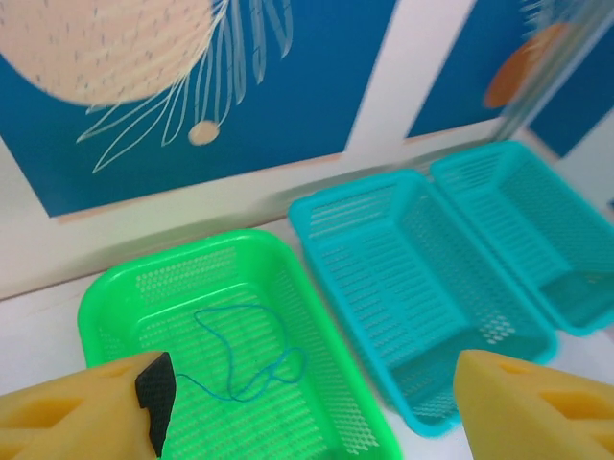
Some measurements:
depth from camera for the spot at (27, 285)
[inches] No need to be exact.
20
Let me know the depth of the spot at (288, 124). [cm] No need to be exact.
50
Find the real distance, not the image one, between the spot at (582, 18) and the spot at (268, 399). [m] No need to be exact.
0.75
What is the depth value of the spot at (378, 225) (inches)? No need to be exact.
27
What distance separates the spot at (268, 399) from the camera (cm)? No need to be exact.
48
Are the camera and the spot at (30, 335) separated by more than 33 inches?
no
